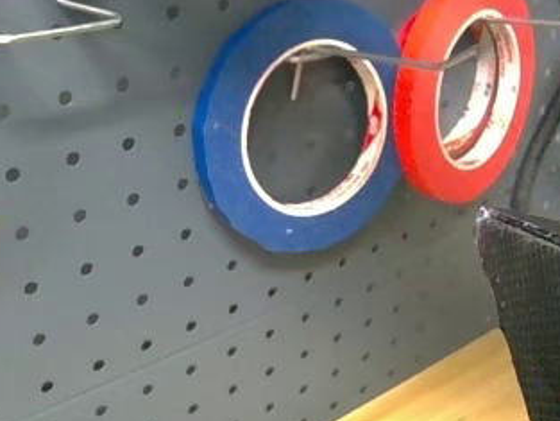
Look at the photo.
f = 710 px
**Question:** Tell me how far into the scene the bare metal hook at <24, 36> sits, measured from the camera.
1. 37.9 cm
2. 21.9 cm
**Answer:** 2.

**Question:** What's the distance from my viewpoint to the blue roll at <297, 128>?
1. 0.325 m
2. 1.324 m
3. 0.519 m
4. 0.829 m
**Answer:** 1.

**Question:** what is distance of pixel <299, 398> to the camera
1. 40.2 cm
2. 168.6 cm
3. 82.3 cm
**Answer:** 1.

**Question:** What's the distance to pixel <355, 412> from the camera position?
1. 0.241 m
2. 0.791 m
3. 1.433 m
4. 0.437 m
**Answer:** 4.

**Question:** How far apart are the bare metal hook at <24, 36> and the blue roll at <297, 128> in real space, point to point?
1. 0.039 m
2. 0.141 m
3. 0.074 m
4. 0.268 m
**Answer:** 2.

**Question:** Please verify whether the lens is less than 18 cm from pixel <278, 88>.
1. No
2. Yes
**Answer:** 1.

